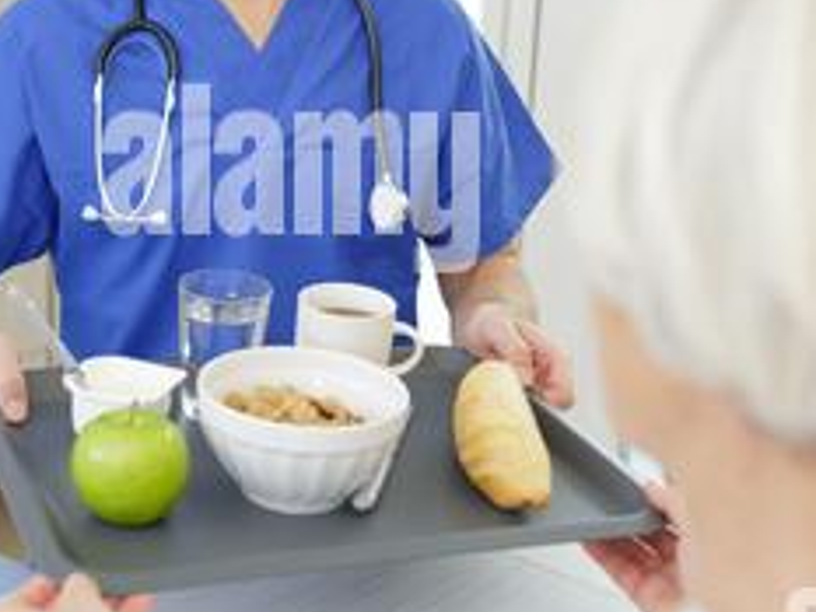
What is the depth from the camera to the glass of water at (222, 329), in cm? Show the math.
Edges: (190, 272), (190, 420)
True size parallel to the image plane ≈ 12.5 cm
Size in pixels = 420 − 272 = 148 px
Focal length ≈ 1600 px
Depth = focal length × true size / size in pixels = 1600 × 12.5 / 148 = 135.1 cm
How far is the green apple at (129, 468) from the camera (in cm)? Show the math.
Edges: (133, 407), (132, 529)
True size parallel to the image plane ≈ 8.5 cm
Size in pixels = √((133 − 132)² + (529 − 407)²) = 122 px
Depth = focal length × true size / size in pixels = 1600 × 8.5 / 122 = 111.5 cm
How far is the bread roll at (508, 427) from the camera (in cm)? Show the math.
Edges: (475, 363), (530, 511)
True size parallel to the image plane ≈ 11.9 cm
Size in pixels = √((530 − 475)² + (511 − 363)²) = 158 px
Depth = focal length × true size / size in pixels = 1600 × 11.9 / 158 = 120.5 cm
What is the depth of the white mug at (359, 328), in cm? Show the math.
Edges: (296, 306), (423, 342)
True size parallel to the image plane ≈ 11.6 cm
Size in pixels = √((423 − 296)² + (342 − 306)²) = 132 px
Depth = focal length × true size / size in pixels = 1600 × 11.6 / 132 = 140.6 cm
